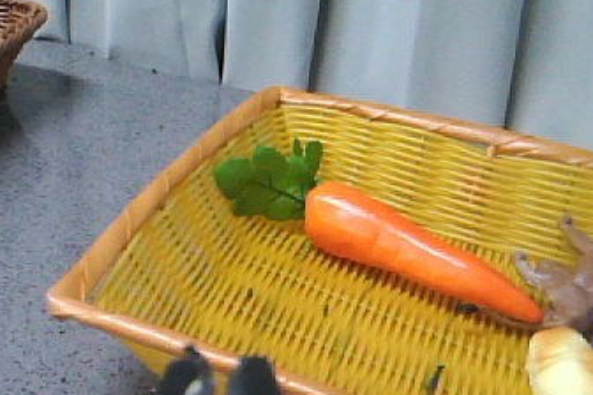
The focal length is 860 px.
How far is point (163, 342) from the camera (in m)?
0.349
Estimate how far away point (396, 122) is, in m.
0.561
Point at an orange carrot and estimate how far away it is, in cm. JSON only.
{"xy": [355, 228], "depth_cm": 49.4}
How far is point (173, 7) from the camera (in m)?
0.746
